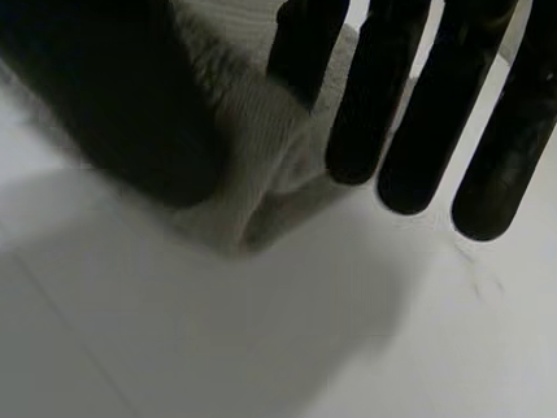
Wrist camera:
What depth would a depth sensor at the camera report for the point at 221,316 in m? Use a full sentence.
Answer: The depth of the point at 221,316 is 0.134 meters.
Which is nearest the camera out of the point at 20,110 and the point at 534,313? Use a full sentence.
Answer: Of the point at 20,110 and the point at 534,313, the one in front from the camera's view is the point at 20,110.
Quick one: depth of the point at 60,284 in m? Use a full sentence.
Answer: The picture puts the point at 60,284 at a depth of 0.117 meters.
I'd like the distance from the camera to the point at 142,261. Measure in m. Use a full sentence.
Answer: The range from the camera to the point at 142,261 is 0.132 meters.
Distance of the point at 448,366 from camera < 0.07 meters? Write 1 for yes and 0 for no.
Answer: 0
Estimate the camera's range to the point at 462,409. Measure in m. Use a full sentence.
Answer: The estimated depth of the point at 462,409 from the camera is 0.158 meters.
If I drew a straight line from the point at 142,261 to the point at 20,110, how long would it be in m? Use a full sentence.
Answer: In the real scene, the point at 142,261 and the point at 20,110 are separated by 0.052 meters, point to point.
